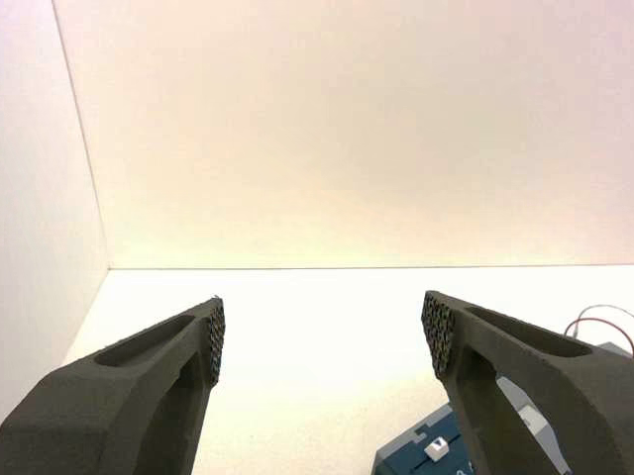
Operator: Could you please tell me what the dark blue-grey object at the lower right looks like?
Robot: It looks like a boxy device or panel with small pale knobs or sliders on it, partly hidden behind the right gripper finger.
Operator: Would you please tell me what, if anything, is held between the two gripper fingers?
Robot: Nothing is held between the gripper fingers, which are open with an empty gap between them.
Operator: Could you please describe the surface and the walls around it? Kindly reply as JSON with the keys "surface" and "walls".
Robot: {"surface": "plain, pale and brightly lit", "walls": "plain and pale"}
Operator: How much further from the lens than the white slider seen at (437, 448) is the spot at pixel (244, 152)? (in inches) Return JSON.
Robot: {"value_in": 11.0}
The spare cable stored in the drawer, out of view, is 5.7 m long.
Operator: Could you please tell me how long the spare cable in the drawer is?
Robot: The spare cable in the drawer is 5.7 m long.
